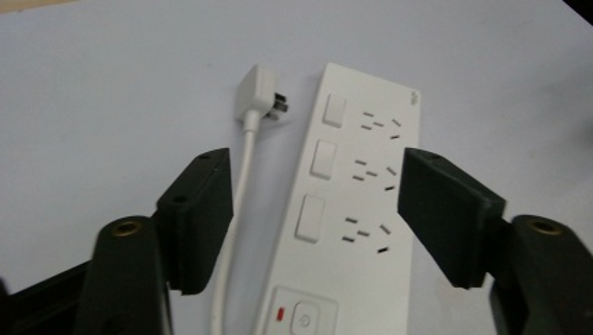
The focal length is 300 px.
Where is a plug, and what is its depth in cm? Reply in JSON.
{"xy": [260, 102], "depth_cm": 21.8}
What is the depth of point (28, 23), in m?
0.250
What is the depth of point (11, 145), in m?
0.206
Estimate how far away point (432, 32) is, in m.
0.332
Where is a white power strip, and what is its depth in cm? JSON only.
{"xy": [336, 289], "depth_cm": 17.7}
